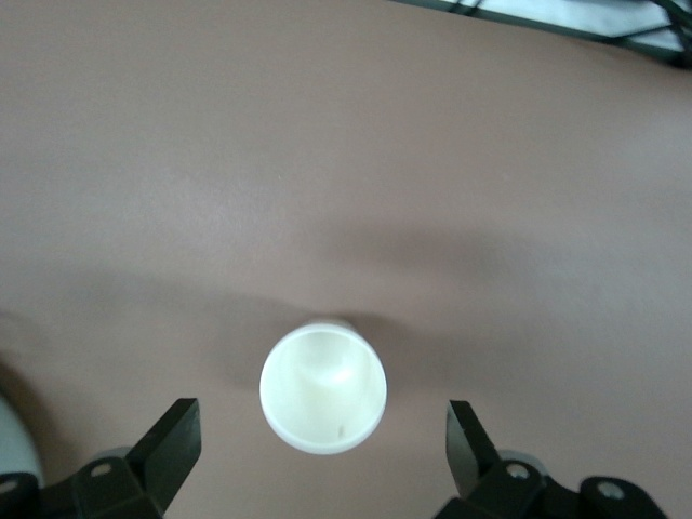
> Check whether the distance from the camera to the point at x=511, y=215 exceeds 20 cm.
yes
> In terms of depth, which comes first from the camera: the point at x=501, y=504 or the point at x=328, y=167?
For the point at x=501, y=504 versus the point at x=328, y=167, closer to the camera is the point at x=501, y=504.
> Say the depth of the point at x=526, y=416. (in centimetres)
Along the camera's viewing axis, the point at x=526, y=416 is 34.4 cm out.
> Are the camera and the point at x=134, y=237 separated by more than 20 cm?
yes
> Report the point-to-point distance between the point at x=134, y=237 and the point at x=210, y=479. (in centimetres)
In the real scene, the point at x=134, y=237 and the point at x=210, y=479 are separated by 20.5 cm, point to point.
> Depth reading at the point at x=210, y=479? (in centimetres)
The distance between the lens and the point at x=210, y=479 is 34.1 cm.
